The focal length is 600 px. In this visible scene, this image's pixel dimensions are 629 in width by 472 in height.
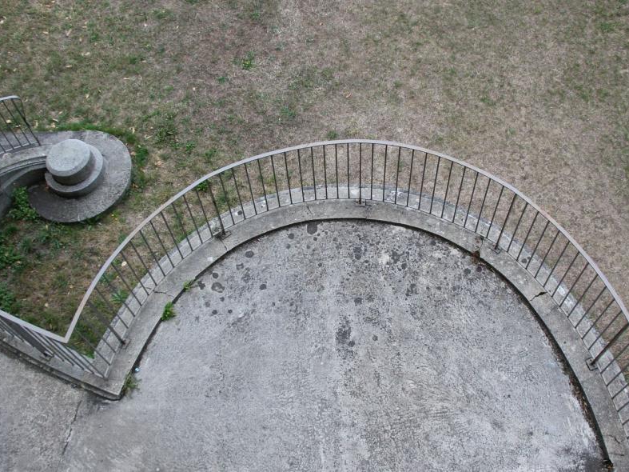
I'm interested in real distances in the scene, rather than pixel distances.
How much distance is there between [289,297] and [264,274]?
50 cm

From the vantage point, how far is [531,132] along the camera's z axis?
390 inches

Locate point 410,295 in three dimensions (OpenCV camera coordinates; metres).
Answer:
(1.25, 0.78, 7.79)

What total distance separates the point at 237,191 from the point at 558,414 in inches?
202

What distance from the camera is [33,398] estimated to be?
6864 mm

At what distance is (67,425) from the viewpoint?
22.5ft

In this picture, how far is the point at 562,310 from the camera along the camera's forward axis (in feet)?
24.7

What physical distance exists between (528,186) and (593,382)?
3432mm

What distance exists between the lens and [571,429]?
22.1ft

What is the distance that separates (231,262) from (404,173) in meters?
3.25

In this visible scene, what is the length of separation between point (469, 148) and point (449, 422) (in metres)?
4.75

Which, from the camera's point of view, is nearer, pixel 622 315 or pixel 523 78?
pixel 622 315

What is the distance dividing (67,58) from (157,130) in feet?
8.42

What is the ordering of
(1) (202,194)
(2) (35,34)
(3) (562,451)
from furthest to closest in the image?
(2) (35,34), (1) (202,194), (3) (562,451)

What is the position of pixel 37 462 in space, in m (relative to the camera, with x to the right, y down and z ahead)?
(-2.97, 2.43, 6.59)

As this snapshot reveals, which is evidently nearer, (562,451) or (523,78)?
(562,451)

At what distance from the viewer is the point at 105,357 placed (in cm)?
737

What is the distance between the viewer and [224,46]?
11.3 metres

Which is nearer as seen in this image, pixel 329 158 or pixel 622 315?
pixel 622 315

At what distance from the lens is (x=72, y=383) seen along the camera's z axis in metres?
7.06

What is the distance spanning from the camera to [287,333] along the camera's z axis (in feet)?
24.9

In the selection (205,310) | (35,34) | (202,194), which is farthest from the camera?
(35,34)

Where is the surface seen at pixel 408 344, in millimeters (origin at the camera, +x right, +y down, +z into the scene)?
(1163, 1346, 7414)
